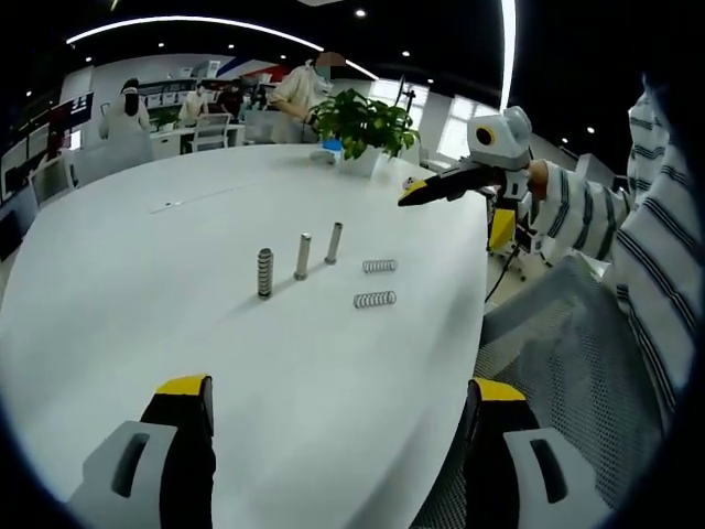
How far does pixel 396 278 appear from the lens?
33.0 cm

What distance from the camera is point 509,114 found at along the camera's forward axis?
172 mm

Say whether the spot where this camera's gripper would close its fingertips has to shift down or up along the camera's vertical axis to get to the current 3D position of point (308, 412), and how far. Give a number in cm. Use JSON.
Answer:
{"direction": "down", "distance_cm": 4.9}

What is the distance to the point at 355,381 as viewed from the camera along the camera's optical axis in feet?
0.619

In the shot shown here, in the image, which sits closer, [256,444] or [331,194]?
[256,444]

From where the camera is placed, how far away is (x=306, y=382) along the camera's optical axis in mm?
178

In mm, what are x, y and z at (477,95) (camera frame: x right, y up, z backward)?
(2987, 4086, -3489)

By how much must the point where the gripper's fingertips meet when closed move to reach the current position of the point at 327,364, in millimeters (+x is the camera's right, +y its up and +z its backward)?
(-21, -22, -82)

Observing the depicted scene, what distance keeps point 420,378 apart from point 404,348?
3.8 centimetres

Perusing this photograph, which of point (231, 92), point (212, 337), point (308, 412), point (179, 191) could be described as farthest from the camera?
point (231, 92)

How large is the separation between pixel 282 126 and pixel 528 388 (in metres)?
1.738

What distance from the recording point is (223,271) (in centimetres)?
25.8

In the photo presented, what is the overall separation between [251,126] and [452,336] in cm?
251.8

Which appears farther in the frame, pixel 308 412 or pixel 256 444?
pixel 308 412

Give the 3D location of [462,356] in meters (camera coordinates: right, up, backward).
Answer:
(0.134, -0.095, -0.235)

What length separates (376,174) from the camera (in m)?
0.925

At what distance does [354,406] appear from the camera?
0.557 ft

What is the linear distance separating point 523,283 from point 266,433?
10.523ft

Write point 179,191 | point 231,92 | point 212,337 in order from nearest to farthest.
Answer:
point 212,337
point 179,191
point 231,92

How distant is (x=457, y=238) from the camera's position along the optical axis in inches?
21.23

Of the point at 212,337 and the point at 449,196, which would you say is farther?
the point at 449,196

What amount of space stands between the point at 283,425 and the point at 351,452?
55 millimetres

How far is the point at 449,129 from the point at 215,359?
594.5 centimetres

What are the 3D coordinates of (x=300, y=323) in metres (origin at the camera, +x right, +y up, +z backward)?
(-0.047, -0.050, -0.229)

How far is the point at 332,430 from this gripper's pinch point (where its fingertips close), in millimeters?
71

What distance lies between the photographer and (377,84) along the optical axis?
443.6cm

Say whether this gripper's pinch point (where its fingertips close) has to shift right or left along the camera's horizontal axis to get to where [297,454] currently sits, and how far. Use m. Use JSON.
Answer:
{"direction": "left", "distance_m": 0.038}
